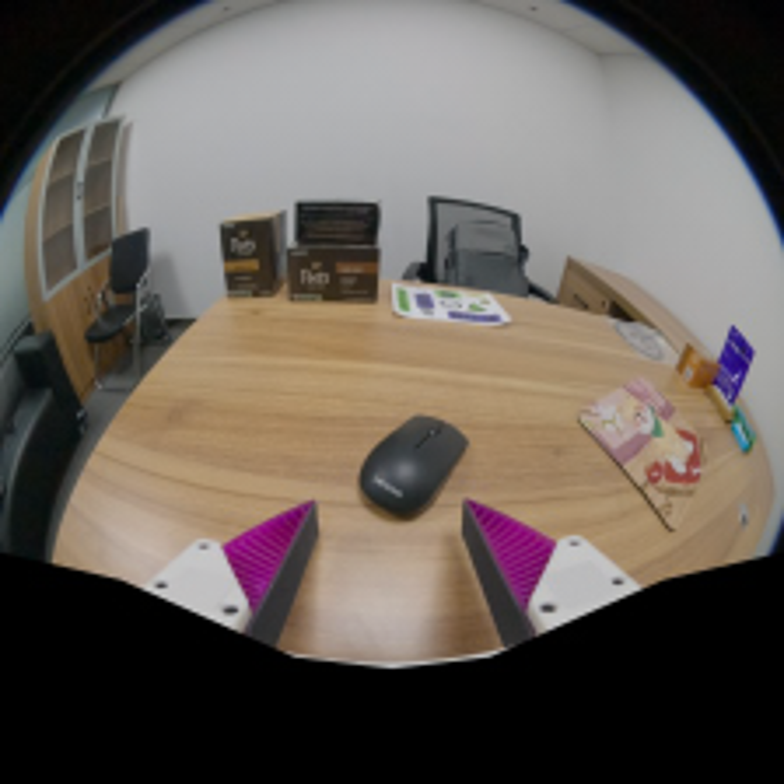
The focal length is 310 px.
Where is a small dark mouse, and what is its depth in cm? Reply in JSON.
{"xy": [411, 467], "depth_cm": 21.9}
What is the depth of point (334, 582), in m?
0.172
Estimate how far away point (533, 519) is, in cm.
21.7
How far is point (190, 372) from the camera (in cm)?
32.1
